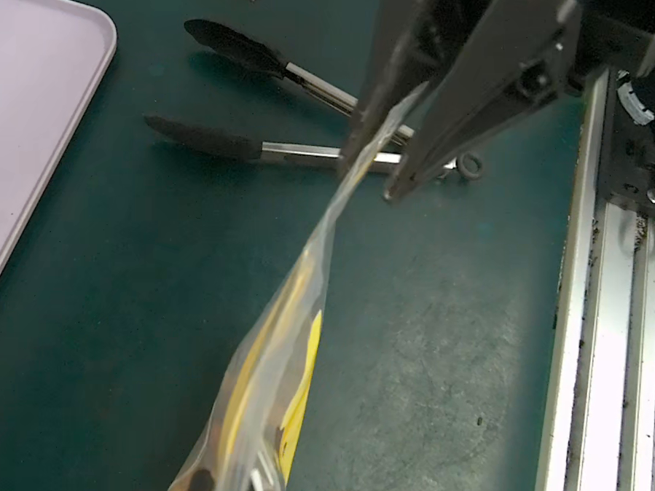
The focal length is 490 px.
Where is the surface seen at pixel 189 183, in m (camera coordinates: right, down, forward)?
(-0.104, -0.043, 0.351)

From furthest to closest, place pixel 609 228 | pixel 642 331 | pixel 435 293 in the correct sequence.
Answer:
pixel 609 228, pixel 642 331, pixel 435 293

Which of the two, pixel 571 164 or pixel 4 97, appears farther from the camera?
pixel 571 164

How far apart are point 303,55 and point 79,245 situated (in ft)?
0.771

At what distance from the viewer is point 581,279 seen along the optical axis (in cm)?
39.1

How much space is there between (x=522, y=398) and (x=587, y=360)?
5.4cm

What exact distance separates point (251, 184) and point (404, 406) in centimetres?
17.4

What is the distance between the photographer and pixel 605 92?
457 mm

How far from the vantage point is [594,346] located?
0.374 metres

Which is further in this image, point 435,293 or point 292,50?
point 292,50

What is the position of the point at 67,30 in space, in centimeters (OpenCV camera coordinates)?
(-22.1, -17.2, 37.3)

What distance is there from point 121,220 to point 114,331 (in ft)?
0.249

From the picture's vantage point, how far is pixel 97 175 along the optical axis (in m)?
0.337

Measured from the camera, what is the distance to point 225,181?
1.175ft

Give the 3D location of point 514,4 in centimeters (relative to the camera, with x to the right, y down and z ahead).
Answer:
(5.9, -7.5, 17.7)

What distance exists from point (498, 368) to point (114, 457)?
0.816 feet

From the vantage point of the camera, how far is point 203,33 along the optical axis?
38.5 cm

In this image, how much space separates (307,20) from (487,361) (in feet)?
0.956

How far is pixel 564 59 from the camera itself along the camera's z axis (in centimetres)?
19.8

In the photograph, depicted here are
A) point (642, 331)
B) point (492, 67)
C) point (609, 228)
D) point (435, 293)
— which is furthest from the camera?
point (609, 228)

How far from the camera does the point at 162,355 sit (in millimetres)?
305

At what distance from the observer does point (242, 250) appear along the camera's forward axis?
342mm

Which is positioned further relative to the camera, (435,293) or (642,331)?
(642,331)
